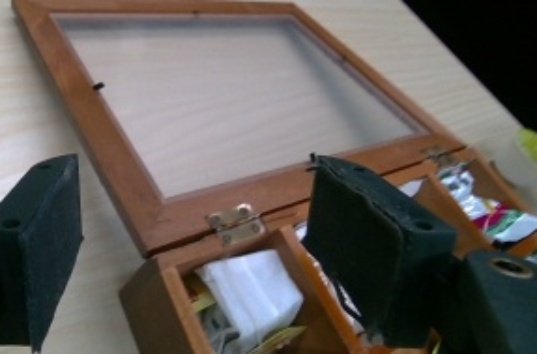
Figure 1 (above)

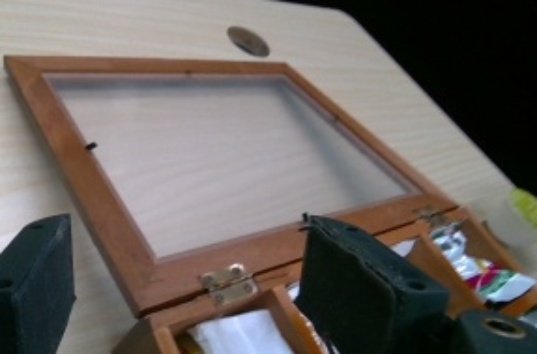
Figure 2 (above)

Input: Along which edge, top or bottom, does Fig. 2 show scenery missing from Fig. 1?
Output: top
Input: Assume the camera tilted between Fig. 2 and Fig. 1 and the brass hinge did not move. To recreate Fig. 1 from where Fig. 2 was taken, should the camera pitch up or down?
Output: down
